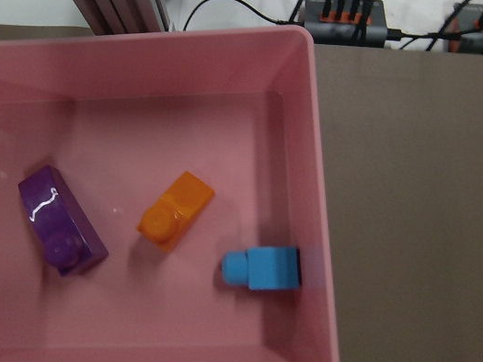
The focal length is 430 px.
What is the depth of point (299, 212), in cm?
33.5
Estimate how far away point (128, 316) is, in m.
0.355
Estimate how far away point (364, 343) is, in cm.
33.9
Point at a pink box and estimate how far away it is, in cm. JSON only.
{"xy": [125, 113], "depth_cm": 39.9}
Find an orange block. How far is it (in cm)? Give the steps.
Location: (168, 219)
Edges: (151, 241), (198, 179)
Size in pixels = √((198 - 151)² + (241 - 179)²) = 78 px
True size ≈ 6.3 cm
Depth = focal length · true size / size in pixels = 430 · 6.3 / 78 = 34.7 cm
